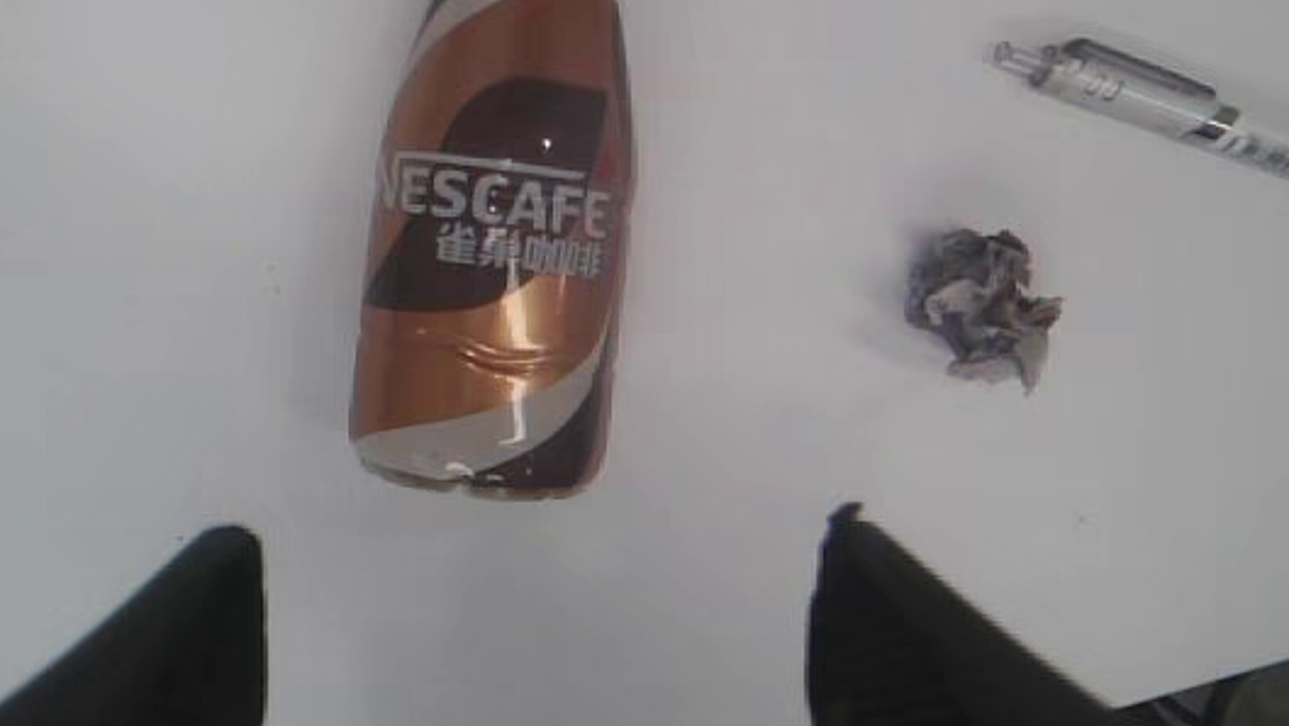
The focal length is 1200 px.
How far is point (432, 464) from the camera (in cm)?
24.4
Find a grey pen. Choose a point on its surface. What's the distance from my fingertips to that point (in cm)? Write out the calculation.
Where the fingertips would meet: pixel (538, 609), depth ≈ 12.0 cm
Grey pen: pixel (1090, 76), depth ≈ 30.2 cm
Ahead = object depth - fingertip depth = 30.2 - 12.0 = 18.2 cm
Right of the fingertips ≈ 14.1 cm
Down from the fingertips ≈ -8.6 cm
Total distance = √(ahead² + right² + down²) = √(18.2² + 14.1² + (-8.6)²) = 24.6 cm
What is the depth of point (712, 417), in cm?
30.7
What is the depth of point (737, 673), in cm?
31.1
